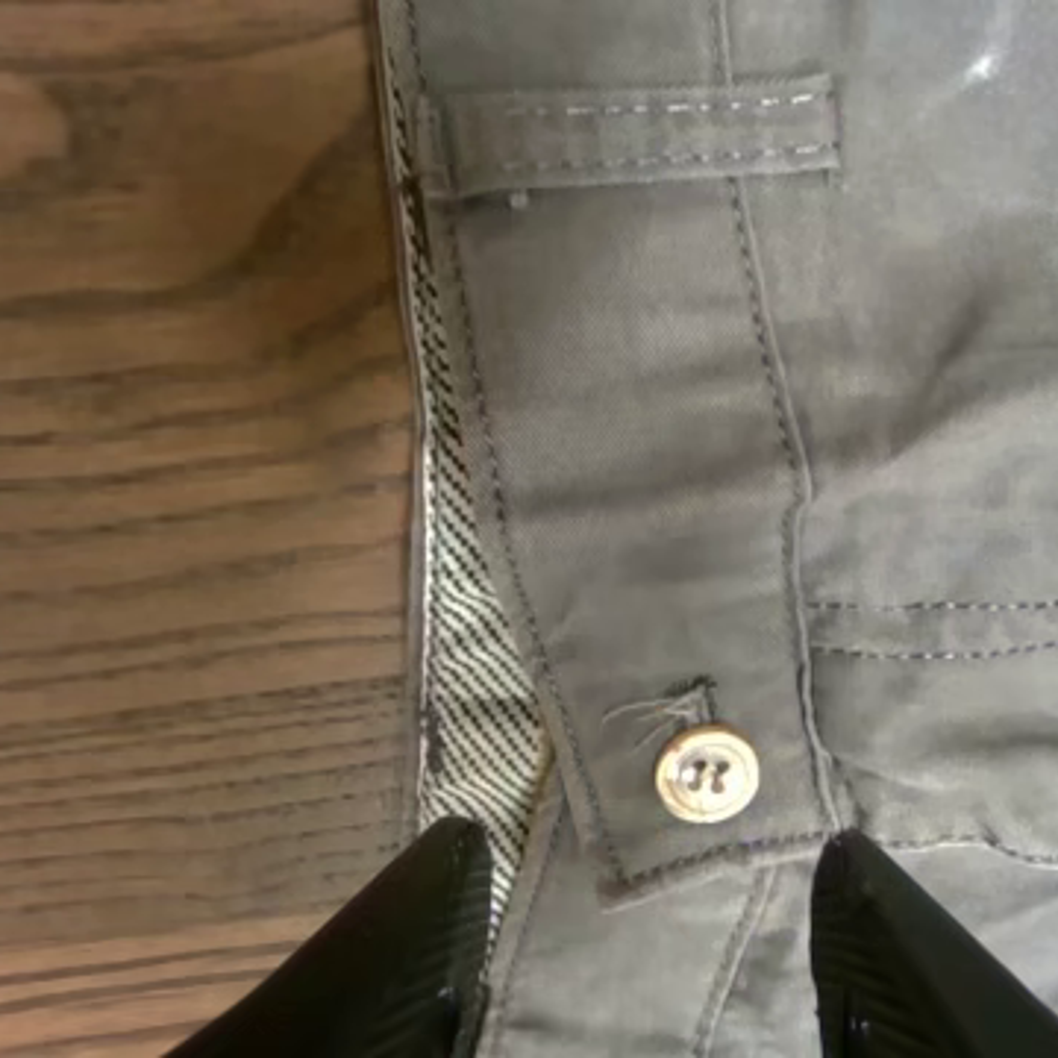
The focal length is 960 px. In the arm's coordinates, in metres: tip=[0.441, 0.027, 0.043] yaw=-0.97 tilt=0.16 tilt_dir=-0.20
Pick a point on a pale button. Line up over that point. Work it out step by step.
Pale button: at (709, 765)
Where the gripper would land: (614, 647)
Error right in the image ≈ 0.015 m
Error up in the image ≈ -0.021 m
Image right, in the arm's axes = (cos(yaw), sin(yaw)) = (cos(-0.97), sin(-0.97)) = (0.565, -0.825)
Image up, in the arm's axes = (-sin(yaw), cos(yaw)) = (0.825, 0.565)
Move = error right * image right + error up * image up = 0.015 * (0.565, -0.825) + (-0.021) * (0.825, 0.565) = (-0.009, -0.024) m
Target = tip + move = (0.441, 0.027) + (-0.009, -0.024) = (0.432, 0.003) m
Length of the move = sqrt((-0.009)^2 + (-0.024)^2) = 0.026 m
Lined up before the move (within 0.02 m)? 0.026 >= 0.02, so no
